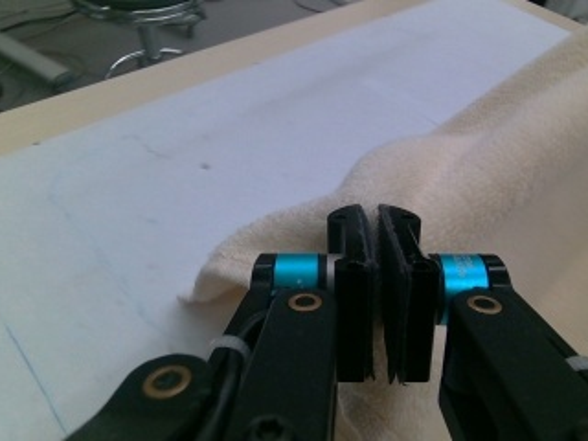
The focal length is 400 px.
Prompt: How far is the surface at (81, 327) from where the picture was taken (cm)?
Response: 21.8

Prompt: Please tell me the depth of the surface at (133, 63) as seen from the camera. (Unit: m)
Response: 1.361

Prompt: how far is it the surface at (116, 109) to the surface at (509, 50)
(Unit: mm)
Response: 437

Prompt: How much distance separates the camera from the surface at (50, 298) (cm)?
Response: 22.9

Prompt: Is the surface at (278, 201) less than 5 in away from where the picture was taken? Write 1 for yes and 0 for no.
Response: 0

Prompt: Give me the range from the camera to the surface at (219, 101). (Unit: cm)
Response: 35.3

